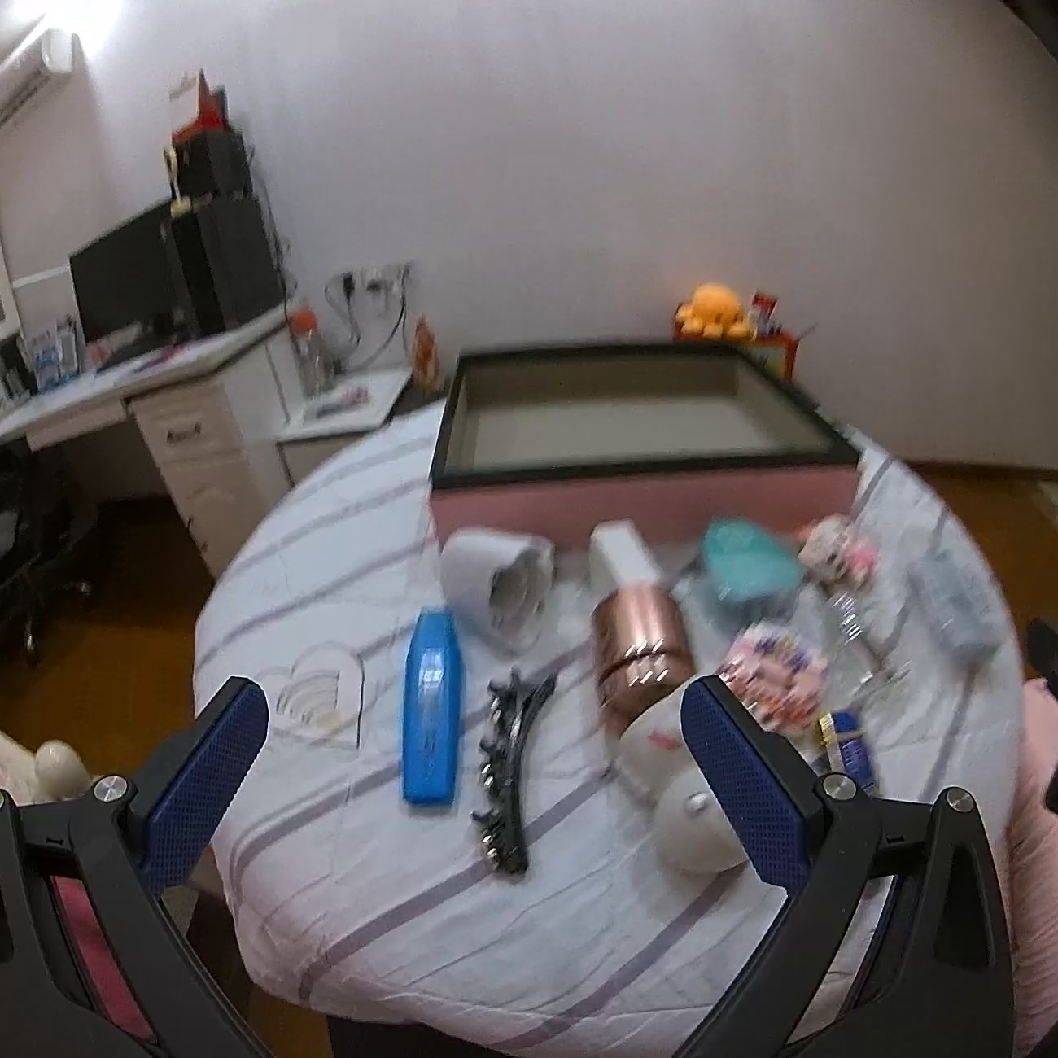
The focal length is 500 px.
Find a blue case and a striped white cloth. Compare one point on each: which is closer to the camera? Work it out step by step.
Blue case: at (431, 708), depth ~ 21.1 cm
Striped white cloth: at (563, 920), depth ~ 13.8 cm
Comparison: 13.8 < 21.1
Closer to the camera: striped white cloth
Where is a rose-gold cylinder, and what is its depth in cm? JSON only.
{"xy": [640, 647], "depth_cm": 19.2}
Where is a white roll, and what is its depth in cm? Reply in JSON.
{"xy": [498, 582], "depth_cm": 24.8}
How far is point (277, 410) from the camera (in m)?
1.257
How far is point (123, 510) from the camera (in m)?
2.024
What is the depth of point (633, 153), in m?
1.018
